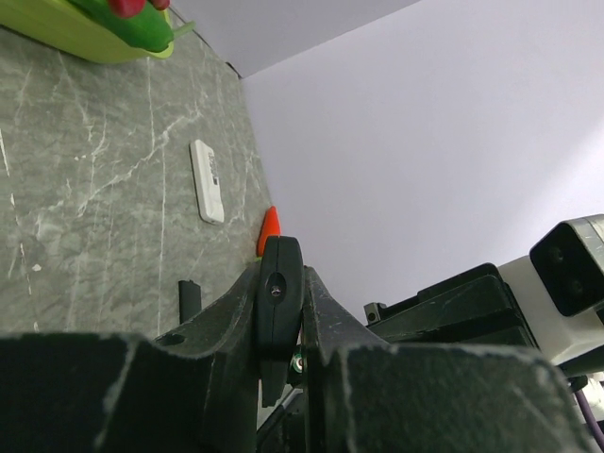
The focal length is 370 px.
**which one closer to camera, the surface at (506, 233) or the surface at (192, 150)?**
the surface at (192, 150)

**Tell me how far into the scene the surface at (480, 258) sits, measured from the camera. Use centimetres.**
76.0 centimeters

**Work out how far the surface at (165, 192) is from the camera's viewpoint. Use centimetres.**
47.8 centimeters

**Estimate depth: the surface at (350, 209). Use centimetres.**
84.3 centimeters

